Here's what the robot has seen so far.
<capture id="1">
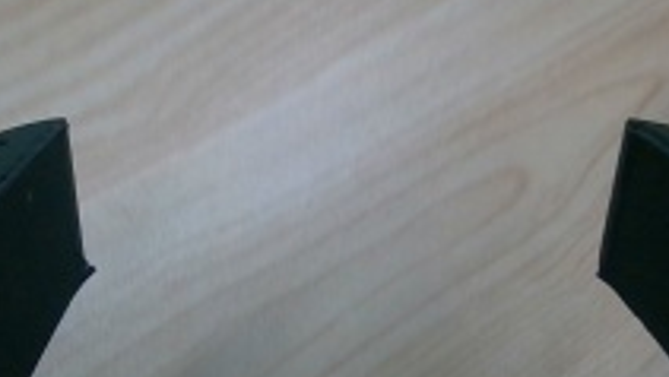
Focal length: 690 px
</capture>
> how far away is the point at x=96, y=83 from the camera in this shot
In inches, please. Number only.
6.0
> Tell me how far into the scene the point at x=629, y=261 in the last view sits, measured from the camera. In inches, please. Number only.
3.8
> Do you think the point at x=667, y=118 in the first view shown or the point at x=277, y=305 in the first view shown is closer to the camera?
point at x=277, y=305 in the first view shown
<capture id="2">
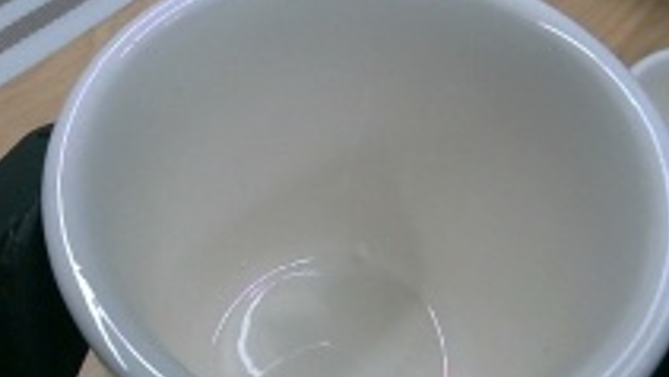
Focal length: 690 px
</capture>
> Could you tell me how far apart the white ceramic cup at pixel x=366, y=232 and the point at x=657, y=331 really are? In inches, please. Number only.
2.7
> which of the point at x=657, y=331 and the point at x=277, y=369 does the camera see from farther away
point at x=277, y=369
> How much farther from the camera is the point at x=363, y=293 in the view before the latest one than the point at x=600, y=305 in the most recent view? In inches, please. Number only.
1.8
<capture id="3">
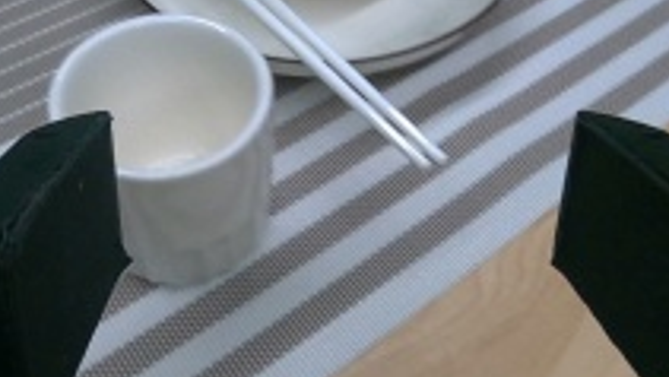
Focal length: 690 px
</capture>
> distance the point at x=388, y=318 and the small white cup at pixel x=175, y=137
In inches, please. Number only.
3.8
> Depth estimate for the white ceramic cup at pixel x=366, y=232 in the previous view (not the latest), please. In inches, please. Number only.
5.3
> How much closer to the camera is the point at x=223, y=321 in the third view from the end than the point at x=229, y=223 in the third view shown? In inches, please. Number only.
3.4
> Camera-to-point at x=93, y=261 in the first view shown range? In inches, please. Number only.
5.1
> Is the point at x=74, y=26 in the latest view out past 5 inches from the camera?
Yes.
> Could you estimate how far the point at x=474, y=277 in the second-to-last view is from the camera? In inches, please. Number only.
4.7
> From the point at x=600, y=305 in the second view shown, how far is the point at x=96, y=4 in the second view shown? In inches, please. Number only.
9.9
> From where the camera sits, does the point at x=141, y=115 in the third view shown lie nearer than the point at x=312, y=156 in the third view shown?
Yes.
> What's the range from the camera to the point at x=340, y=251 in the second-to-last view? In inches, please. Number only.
5.4
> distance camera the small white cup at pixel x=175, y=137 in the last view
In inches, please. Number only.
9.6
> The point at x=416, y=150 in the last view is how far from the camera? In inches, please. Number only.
9.1
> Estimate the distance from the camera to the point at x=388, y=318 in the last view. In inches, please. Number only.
9.2
